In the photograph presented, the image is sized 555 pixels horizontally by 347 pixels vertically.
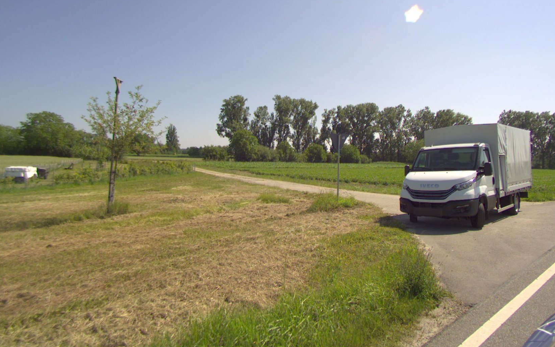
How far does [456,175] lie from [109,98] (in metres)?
10.2

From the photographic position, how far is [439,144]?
10.7 metres

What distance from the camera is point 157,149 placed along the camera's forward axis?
11344mm

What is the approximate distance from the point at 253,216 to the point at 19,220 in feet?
23.7

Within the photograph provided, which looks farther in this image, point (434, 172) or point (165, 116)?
point (165, 116)

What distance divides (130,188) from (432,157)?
1822 cm

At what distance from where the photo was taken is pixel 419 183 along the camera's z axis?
900 centimetres

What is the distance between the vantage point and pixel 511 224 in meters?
8.79

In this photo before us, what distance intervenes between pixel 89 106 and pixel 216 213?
493 centimetres

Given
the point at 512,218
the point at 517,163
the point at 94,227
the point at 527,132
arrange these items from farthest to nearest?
the point at 527,132 → the point at 517,163 → the point at 512,218 → the point at 94,227

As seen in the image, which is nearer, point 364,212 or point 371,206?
point 364,212

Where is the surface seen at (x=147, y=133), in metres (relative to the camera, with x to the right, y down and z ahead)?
(-4.46, -1.32, 11.46)

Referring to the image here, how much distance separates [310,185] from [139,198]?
12.6 meters

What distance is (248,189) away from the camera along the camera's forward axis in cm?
2026

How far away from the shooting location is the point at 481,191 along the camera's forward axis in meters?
8.37

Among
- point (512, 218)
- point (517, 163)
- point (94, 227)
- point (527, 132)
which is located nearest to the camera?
point (94, 227)

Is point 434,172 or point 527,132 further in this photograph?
point 527,132

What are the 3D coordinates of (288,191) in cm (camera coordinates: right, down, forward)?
(63, 99, 1964)

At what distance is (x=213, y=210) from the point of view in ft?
37.1

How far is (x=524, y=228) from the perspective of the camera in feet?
27.0

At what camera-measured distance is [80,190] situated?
19.7 metres

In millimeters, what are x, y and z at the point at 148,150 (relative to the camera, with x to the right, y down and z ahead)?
(-4357, -758, 11270)

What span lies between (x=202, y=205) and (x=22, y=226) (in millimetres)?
5707
